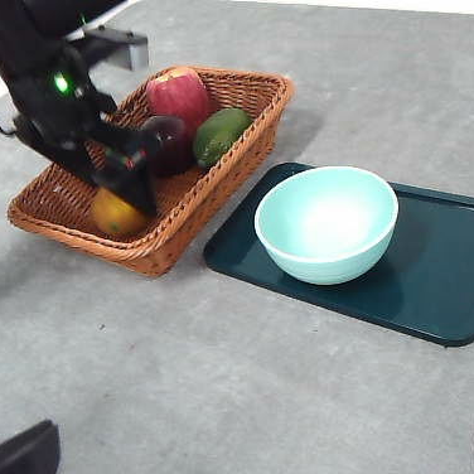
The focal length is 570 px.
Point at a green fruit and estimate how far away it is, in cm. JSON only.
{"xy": [222, 129], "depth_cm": 58.5}
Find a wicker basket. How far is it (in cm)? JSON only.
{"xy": [51, 208], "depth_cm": 59.2}
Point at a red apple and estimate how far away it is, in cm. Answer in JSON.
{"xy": [177, 93], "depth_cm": 62.6}
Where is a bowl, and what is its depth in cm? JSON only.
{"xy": [325, 221], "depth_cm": 52.2}
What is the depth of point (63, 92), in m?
0.452
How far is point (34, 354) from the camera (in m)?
0.511
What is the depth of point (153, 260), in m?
0.517
